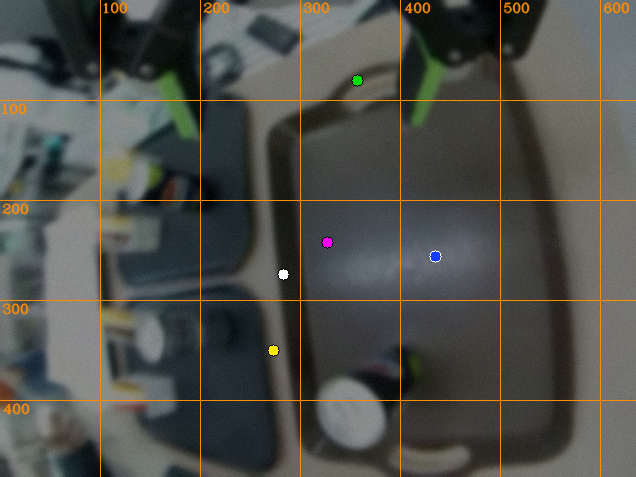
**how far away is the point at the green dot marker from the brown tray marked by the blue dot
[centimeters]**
19.8 cm

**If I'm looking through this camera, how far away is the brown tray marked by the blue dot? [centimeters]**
32.2 cm

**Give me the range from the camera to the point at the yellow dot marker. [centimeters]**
40.7 cm

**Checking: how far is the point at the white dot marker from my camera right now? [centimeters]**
39.2 cm

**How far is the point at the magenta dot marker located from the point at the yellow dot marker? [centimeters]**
14.6 cm

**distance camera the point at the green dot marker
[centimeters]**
36.0 cm

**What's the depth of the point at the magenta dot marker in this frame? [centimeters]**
38.5 cm

